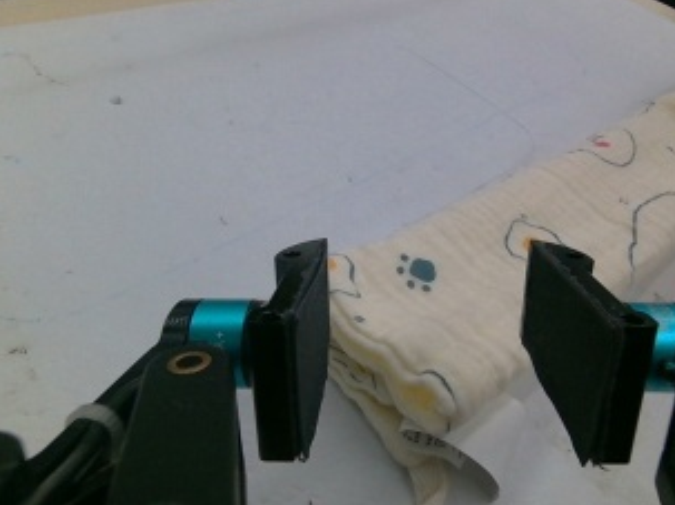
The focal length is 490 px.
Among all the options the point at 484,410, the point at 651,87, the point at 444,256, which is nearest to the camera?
the point at 484,410

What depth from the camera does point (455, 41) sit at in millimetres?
366

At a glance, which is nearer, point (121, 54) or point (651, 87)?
point (121, 54)

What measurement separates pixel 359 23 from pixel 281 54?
8.4 centimetres

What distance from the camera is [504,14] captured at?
0.419 metres

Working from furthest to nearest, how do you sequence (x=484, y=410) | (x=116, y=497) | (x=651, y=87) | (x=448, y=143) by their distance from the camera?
(x=651, y=87)
(x=448, y=143)
(x=484, y=410)
(x=116, y=497)

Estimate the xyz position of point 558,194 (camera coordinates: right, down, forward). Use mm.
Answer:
(103, -27, 216)

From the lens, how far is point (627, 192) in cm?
22.6

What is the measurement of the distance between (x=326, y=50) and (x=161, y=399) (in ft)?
1.007

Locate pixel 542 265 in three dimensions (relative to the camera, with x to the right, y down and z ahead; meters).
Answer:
(0.042, 0.003, 0.095)

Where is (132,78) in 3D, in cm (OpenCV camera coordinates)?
(-11.1, -9.5, 27.5)

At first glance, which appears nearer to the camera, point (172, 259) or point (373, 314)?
point (373, 314)

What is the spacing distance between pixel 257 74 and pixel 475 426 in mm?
237

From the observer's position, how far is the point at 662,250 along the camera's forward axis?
8.00 inches

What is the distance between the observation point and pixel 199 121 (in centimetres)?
25.7

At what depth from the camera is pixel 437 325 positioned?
152mm

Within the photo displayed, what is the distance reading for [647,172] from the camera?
24.0 cm

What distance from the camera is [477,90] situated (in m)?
0.320

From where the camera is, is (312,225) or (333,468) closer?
(333,468)

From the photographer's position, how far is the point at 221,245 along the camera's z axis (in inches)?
8.05

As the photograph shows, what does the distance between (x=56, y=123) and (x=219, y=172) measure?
8.2 cm

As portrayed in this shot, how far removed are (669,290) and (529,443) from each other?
119 mm

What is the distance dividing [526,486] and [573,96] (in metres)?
0.284
